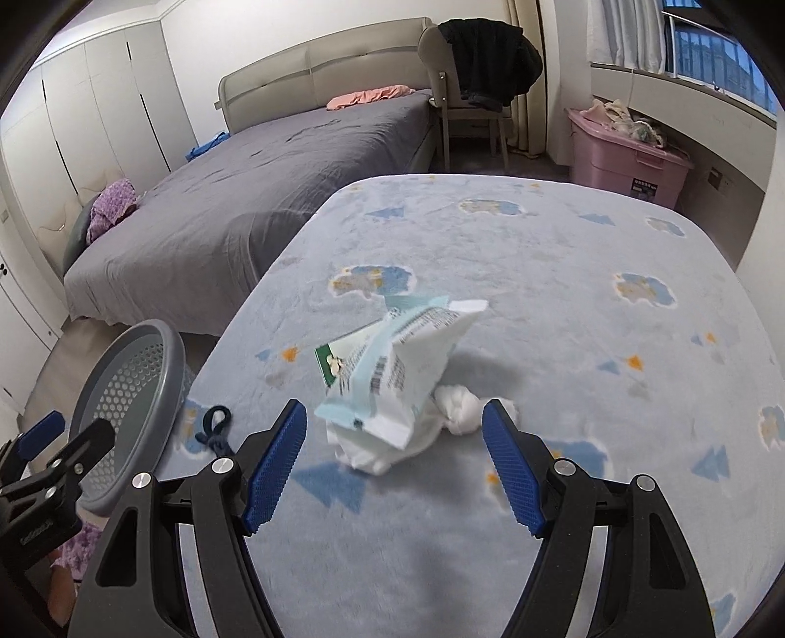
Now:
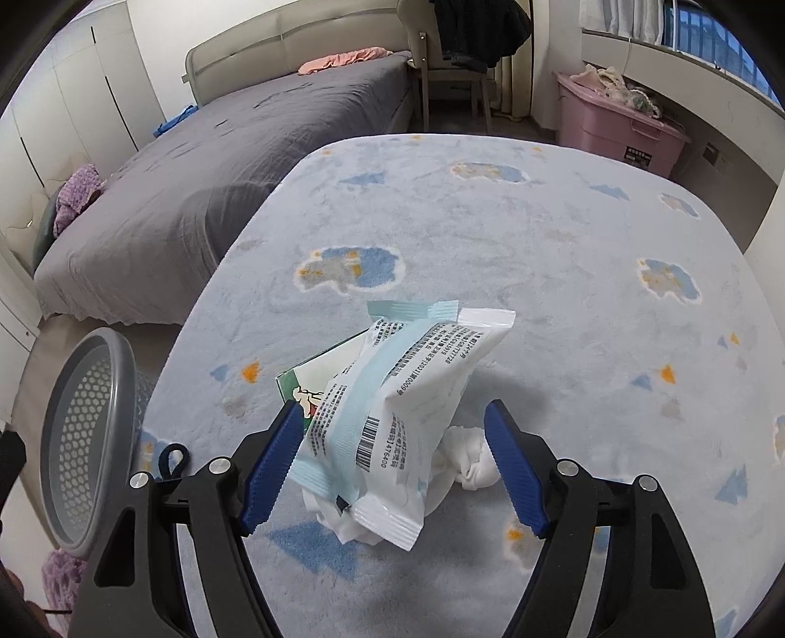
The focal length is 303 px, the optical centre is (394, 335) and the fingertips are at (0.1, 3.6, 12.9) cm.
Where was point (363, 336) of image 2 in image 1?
[380, 321]
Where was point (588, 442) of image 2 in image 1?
[559, 411]
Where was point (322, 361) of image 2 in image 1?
[348, 339]
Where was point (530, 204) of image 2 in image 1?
[522, 232]
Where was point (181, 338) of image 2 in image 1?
[229, 330]
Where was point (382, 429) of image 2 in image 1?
[388, 366]
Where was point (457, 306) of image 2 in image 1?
[447, 299]
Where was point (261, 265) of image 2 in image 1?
[300, 276]
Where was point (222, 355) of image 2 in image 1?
[265, 342]
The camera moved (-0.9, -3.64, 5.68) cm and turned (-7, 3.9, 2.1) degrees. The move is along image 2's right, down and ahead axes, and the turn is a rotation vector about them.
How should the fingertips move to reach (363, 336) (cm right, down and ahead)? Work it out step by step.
Same point in image 1: (380, 321)
Lens distortion: small
Corrected for the turn = (380, 321) rotated by (7, -3.9, -2.1) degrees = (358, 284)
Parallax in y = 284 - 336 = -52 px
Pixels from centre = 284 - 335 = -51 px
Depth = (focal length * move down - pixels from centre * move ahead) / parallax = (303 * (-3.64) - (-51) * 5.68) / (-52) = (-1102.92 - (-289.68)) / (-52) = -813.24 / (-52) = 15.6 cm
Right of the camera = (x - centre x) * depth / focal length = (363 - 394) * 15.6 / 303 = -1.6 cm
Down from the camera = (y - centre y) * depth / focal length = (336 - 335) * 15.6 / 303 = 0.1 cm
From the fingertips = (right, down, depth) - fingertips = (-1.6, 0.1, 15.6) - (0.1, 3.6, 12.9) = (-1.7, -3.5, 2.7) cm
Between the fingers? no
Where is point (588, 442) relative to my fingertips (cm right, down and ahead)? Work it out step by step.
Same point in image 1: (559, 411)
Lens distortion: too large to triangulate
Estimated depth: about 13.9 cm
Right of the camera: about 11.2 cm
Down from the camera: about 6.2 cm
From the fingertips = (right, down, depth) - fingertips = (11.2, 6.2, 13.9) - (0.1, 3.6, 12.9) = (11.1, 2.6, 1.0) cm
Between the fingers? no
